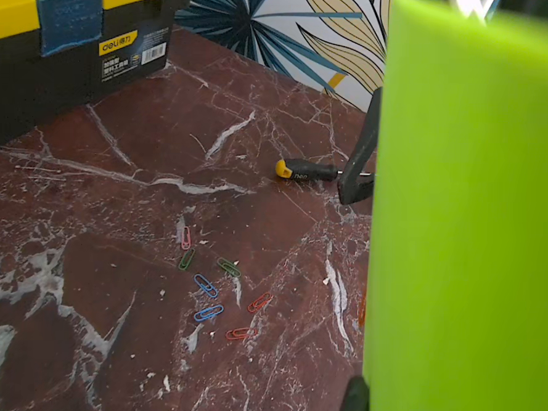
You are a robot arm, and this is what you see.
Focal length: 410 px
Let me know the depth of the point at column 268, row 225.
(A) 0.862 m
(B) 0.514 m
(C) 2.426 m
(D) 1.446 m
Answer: B
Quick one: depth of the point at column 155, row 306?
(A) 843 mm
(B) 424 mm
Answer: B
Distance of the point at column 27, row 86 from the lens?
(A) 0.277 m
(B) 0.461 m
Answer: B
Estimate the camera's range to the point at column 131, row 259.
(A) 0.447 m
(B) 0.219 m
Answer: A
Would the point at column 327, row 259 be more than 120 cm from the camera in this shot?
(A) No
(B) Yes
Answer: A
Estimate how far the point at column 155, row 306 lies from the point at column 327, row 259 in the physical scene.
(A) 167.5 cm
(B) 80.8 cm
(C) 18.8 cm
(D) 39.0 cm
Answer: C
